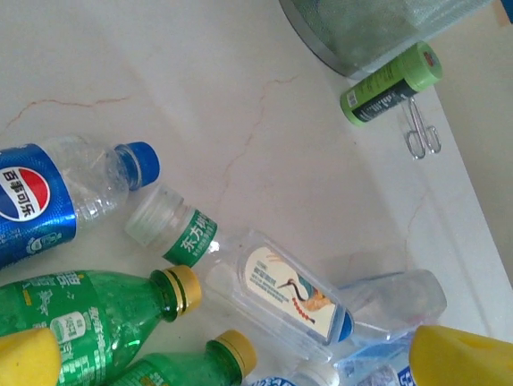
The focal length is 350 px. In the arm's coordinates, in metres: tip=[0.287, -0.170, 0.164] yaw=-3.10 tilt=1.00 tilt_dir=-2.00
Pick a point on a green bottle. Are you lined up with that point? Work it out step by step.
Green bottle: at (100, 313)
Spot straight below the gripper: (118, 354)
Error right in the image ≈ -0.011 m
Error up in the image ≈ 0.016 m
Image right, in the arm's axes = (cos(yaw), sin(yaw)) = (cos(-3.10), sin(-3.10)) = (-0.999, -0.042)
Image up, in the arm's axes = (-sin(yaw), cos(yaw)) = (0.042, -0.999)
Move = error right × image right + error up × image up = -0.011 × (-0.999, -0.042) + 0.016 × (0.042, -0.999) = (0.012, -0.016) m
Target = tip + move = (0.287, -0.170) + (0.012, -0.016) = (0.299, -0.186) m
Distance to move = √(0.012² + (-0.016)²) = 0.02000 m
Lined up (within 0.02 m)? 0.02000 ≥ 0.02, so no
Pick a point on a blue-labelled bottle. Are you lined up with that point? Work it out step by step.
Blue-labelled bottle: at (15, 201)
Spot straight below the gripper: (118, 354)
Error right in the image ≈ -0.055 m
Error up in the image ≈ 0.064 m
Image right, in the arm's axes = (cos(yaw), sin(yaw)) = (cos(-3.10), sin(-3.10)) = (-0.999, -0.042)
Image up, in the arm's axes = (-sin(yaw), cos(yaw)) = (0.042, -0.999)
Move = error right × image right + error up × image up = -0.055 × (-0.999, -0.042) + 0.064 × (0.042, -0.999) = (0.058, -0.062) m
Target = tip + move = (0.287, -0.170) + (0.058, -0.062) = (0.345, -0.232) m
Distance to move = √(0.058² + (-0.062)²) = 0.085 m
Lined up (within 0.02 m)? 0.085 ≥ 0.02, so no
